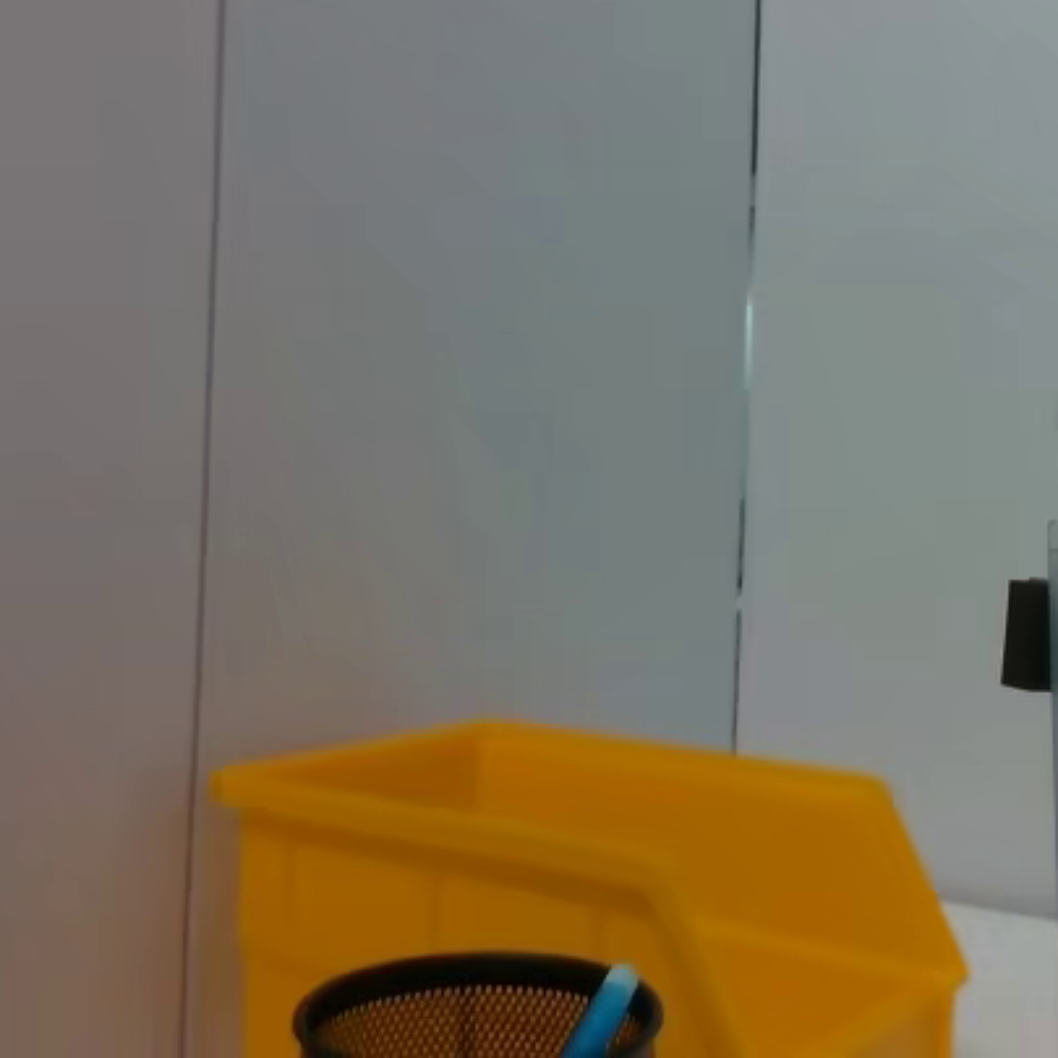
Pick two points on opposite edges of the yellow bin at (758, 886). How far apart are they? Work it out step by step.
True size ≈ 23.4 cm
Edge pixels: (241, 890), (931, 890)
Size in the image = 931 - 241 = 690 px
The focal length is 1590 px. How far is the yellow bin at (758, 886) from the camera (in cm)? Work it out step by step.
Depth = focal length · true size / size in the image = 1590 · 23.4 / 690 = 53.9 cm
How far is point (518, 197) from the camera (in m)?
0.74
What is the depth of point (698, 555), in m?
0.90
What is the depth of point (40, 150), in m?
0.51
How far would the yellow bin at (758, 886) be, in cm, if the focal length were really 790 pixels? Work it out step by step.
Depth = focal length · true size / size in the image = 790 · 23.4 / 690 = 26.8 cm
